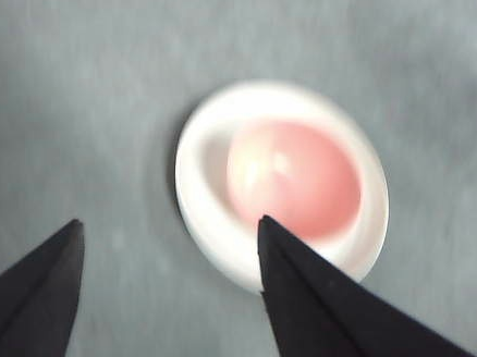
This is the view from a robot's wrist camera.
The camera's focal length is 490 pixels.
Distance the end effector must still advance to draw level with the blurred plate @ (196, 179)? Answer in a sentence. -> The approach-axis offset between the TCP and the blurred plate @ (196, 179) is 29.8 cm.
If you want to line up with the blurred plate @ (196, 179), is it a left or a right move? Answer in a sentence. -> Compared with the jaws, the blurred plate @ (196, 179) is off to the right.
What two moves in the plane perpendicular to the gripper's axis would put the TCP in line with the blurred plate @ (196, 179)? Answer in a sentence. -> The sideways and vertical offset from the gripper's axis to the blurred plate @ (196, 179) is 2.1 cm right and 14.3 cm down.
